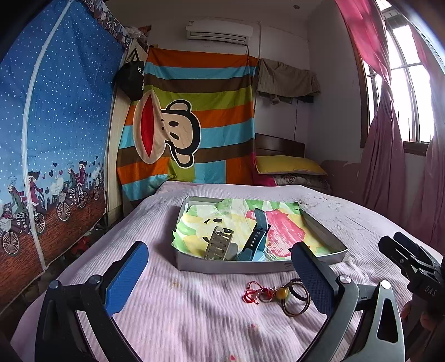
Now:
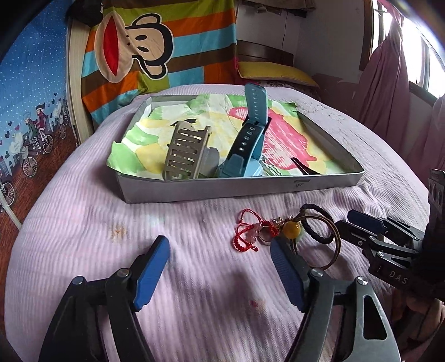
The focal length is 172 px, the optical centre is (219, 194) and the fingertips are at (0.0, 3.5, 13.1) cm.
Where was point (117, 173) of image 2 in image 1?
[177, 251]
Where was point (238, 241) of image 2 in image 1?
[246, 297]
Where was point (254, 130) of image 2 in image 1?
[259, 233]
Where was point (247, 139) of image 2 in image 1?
[255, 239]
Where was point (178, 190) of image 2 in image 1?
[213, 266]
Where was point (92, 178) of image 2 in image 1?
[154, 250]
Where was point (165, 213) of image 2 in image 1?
[203, 279]
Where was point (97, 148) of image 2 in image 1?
[153, 229]
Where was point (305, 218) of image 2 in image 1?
[291, 286]
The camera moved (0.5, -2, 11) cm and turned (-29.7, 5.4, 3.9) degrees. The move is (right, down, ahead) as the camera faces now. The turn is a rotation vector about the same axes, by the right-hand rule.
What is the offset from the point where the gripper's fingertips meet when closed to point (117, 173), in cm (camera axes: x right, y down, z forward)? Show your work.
Match in image 1: (177, 251)
Lens distortion: too large to triangulate
Depth ≈ 12.4 cm
Right of the camera ≈ -8.5 cm
Down from the camera ≈ -1.7 cm
Offset = (right, down, depth) - fingertips = (-8.5, -1.7, 12.4) - (0.0, 3.5, 13.1) = (-8.5, -5.2, -0.7) cm
Between the fingers? no
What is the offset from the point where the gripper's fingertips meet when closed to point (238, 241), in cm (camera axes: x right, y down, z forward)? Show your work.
Match in image 1: (246, 297)
Lens distortion: too large to triangulate
Depth ≈ 14.4 cm
Right of the camera ≈ 1.6 cm
Down from the camera ≈ 4.1 cm
Offset = (right, down, depth) - fingertips = (1.6, 4.1, 14.4) - (0.0, 3.5, 13.1) = (1.6, 0.6, 1.3) cm
Between the fingers? maybe
